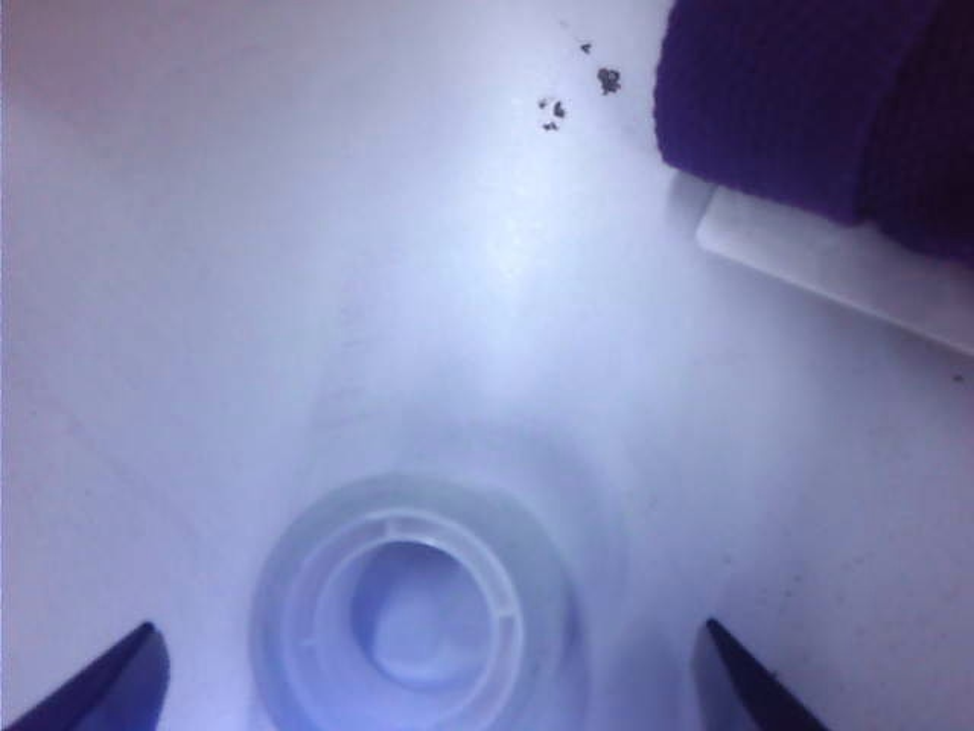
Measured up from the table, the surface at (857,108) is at 4.2 cm.
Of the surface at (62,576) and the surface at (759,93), the surface at (759,93) is higher.
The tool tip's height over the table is 2.5 cm.
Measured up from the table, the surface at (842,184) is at 3.2 cm.
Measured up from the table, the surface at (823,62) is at 4.4 cm.
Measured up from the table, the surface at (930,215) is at 2.4 cm.
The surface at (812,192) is 2.8 cm above the table.
